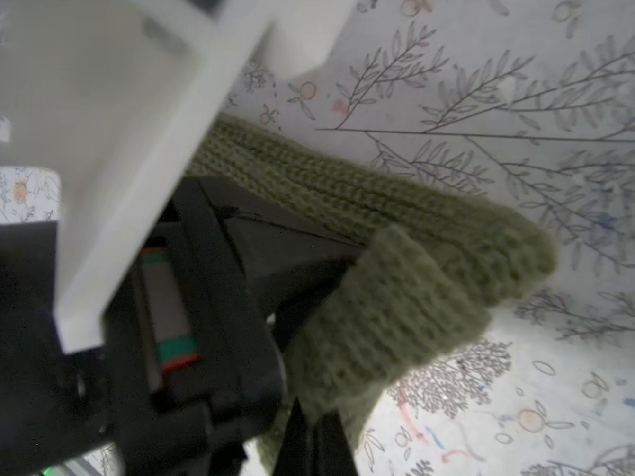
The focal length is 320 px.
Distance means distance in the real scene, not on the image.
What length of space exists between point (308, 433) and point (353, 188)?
94 millimetres

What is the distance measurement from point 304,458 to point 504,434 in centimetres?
11.5

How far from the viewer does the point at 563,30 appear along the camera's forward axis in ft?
0.38

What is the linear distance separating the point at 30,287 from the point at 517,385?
0.549 feet

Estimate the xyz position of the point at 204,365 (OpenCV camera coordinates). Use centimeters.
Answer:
(-2.0, 2.1, 5.6)

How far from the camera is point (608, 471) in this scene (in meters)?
0.13

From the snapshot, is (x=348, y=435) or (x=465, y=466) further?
(x=465, y=466)

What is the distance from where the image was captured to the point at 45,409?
0.06 metres

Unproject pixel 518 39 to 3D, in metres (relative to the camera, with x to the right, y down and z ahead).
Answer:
(0.078, -0.072, 0.123)

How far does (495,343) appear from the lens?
13.8cm

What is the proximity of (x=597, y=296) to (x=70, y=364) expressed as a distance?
0.17 meters

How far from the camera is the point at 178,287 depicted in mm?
66

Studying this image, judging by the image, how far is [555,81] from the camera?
120mm

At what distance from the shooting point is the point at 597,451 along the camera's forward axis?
0.13 meters

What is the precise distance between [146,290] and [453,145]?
0.13 m

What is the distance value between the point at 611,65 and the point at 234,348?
153 mm

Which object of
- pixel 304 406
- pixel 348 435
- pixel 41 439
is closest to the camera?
pixel 41 439

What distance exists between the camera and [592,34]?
11.4 cm

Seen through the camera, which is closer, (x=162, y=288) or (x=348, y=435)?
(x=162, y=288)

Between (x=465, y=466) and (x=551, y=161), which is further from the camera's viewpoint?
(x=465, y=466)

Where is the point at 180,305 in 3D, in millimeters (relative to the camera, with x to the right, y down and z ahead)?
(-27, 12, 64)

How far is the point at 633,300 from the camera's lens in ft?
0.39

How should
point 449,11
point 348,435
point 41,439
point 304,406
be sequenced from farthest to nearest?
point 449,11 > point 348,435 > point 304,406 > point 41,439
